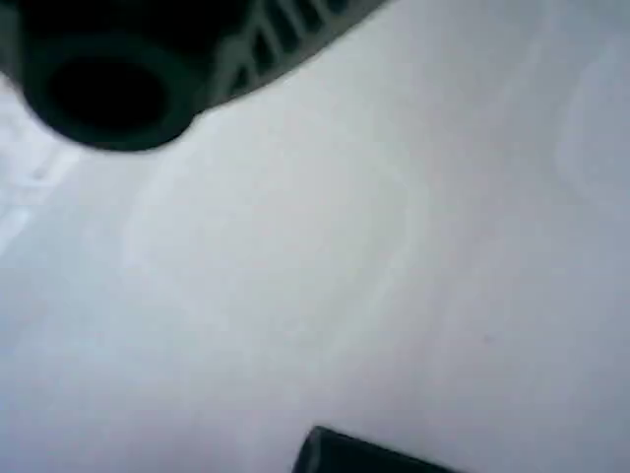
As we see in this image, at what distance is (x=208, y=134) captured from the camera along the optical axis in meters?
0.196

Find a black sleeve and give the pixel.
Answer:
(103, 89)
